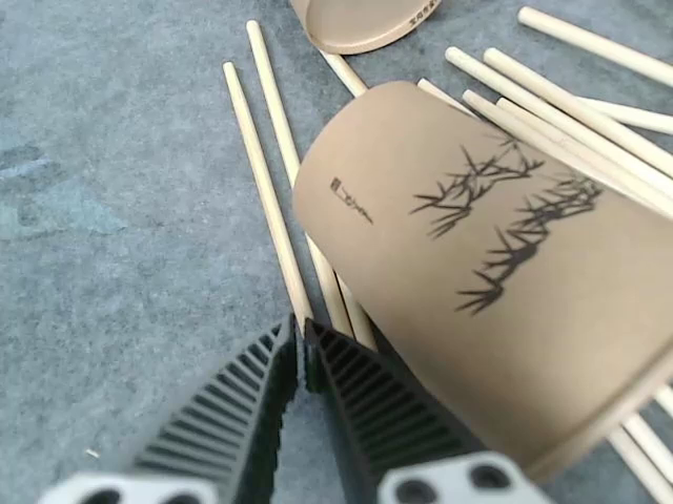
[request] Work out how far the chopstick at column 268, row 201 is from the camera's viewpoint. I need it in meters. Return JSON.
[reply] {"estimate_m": 0.170}
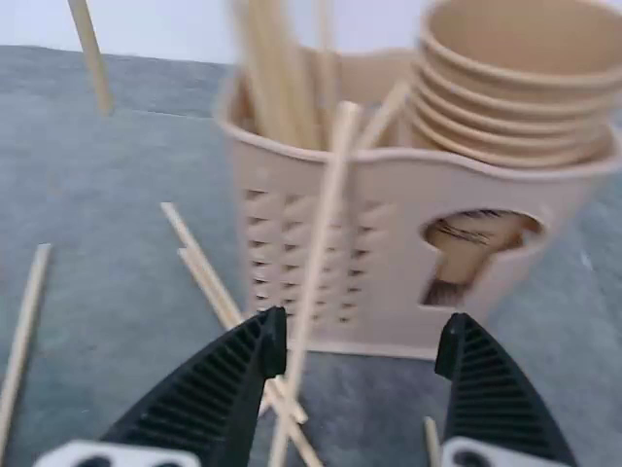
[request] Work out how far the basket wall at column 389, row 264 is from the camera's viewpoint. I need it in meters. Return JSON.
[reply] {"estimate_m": 0.205}
